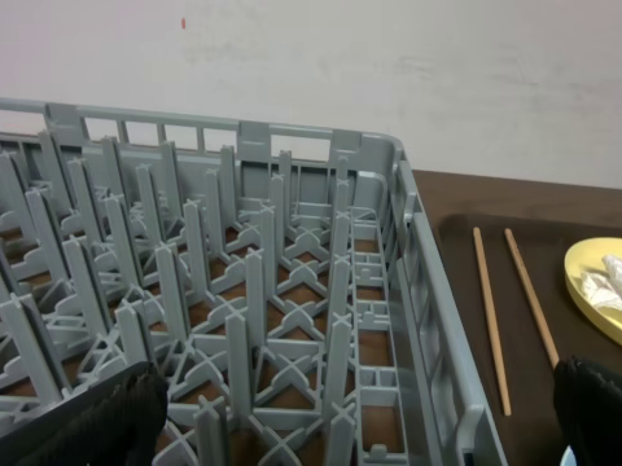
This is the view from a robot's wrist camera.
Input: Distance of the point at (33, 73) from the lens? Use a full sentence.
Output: The point at (33, 73) has a depth from the camera of 23.1in.
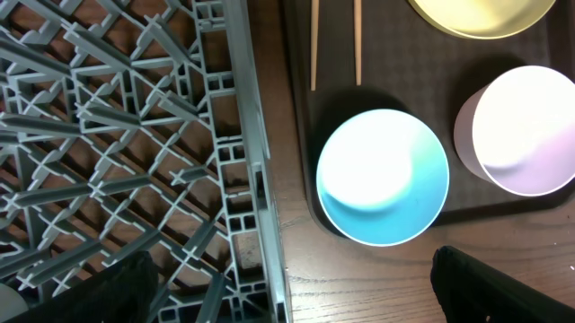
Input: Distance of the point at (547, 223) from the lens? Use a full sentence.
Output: The point at (547, 223) has a depth from the camera of 12.4in.
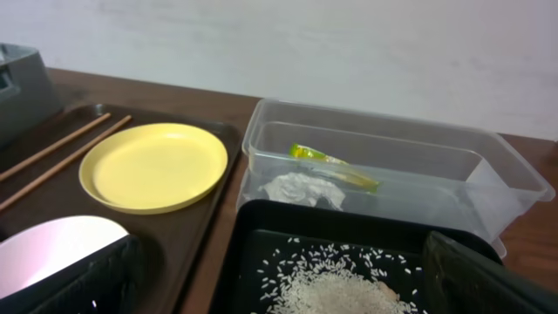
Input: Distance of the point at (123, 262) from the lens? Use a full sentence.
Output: The point at (123, 262) has a depth from the camera of 3.4in.
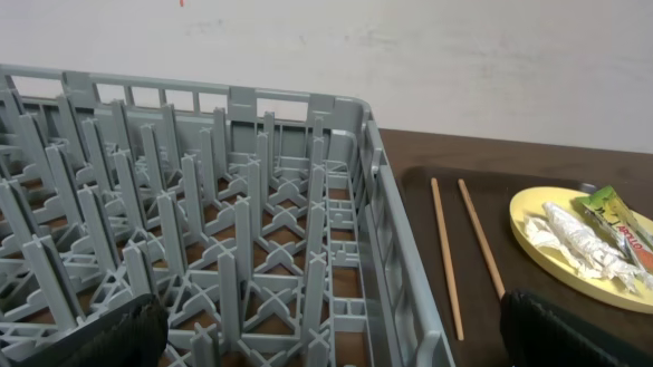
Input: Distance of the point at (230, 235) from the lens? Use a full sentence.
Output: The point at (230, 235) has a depth from the camera of 13.9in.
